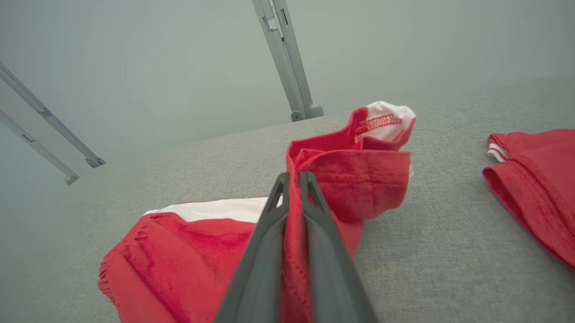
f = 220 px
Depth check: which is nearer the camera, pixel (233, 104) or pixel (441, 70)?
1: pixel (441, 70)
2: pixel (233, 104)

1

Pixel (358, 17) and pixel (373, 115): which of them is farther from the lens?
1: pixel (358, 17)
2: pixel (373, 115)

1

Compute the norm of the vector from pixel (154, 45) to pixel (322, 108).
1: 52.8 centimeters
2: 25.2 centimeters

1

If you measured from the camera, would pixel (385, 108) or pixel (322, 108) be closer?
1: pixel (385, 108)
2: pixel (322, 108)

1

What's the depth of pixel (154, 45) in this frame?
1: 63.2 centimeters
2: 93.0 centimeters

1

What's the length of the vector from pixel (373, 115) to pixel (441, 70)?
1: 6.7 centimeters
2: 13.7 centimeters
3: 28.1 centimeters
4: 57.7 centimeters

4

